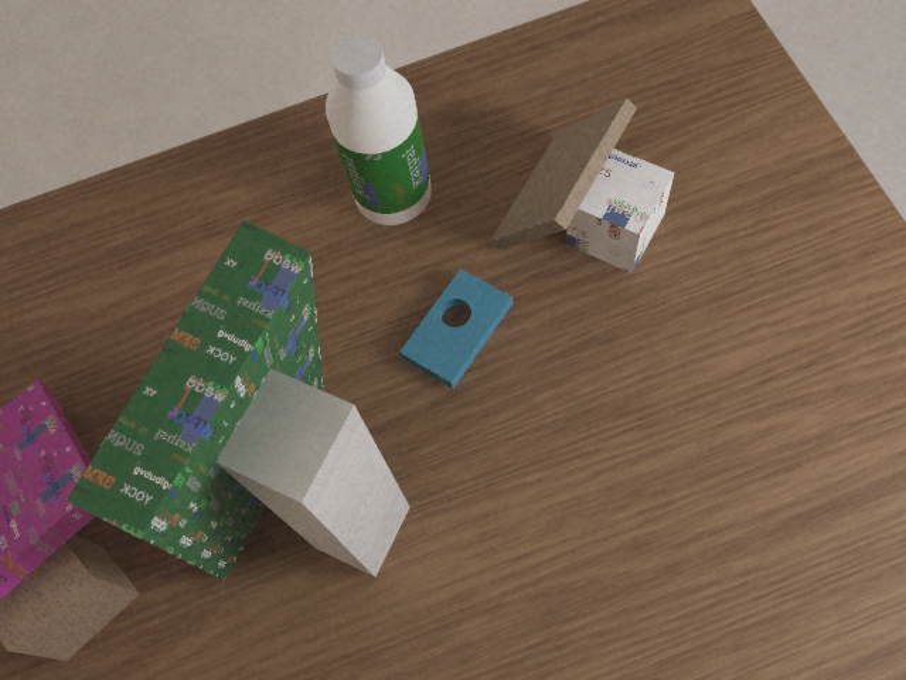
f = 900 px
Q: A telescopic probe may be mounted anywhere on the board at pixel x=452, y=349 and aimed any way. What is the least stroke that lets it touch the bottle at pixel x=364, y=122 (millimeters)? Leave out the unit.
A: 58
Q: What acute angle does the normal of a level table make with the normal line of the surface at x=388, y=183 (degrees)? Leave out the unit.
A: 90
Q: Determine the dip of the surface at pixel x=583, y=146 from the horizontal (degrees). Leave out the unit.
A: 53
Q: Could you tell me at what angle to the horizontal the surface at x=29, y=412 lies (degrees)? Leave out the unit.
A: 30
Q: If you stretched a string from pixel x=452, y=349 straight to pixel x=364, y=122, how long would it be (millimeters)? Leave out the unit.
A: 153
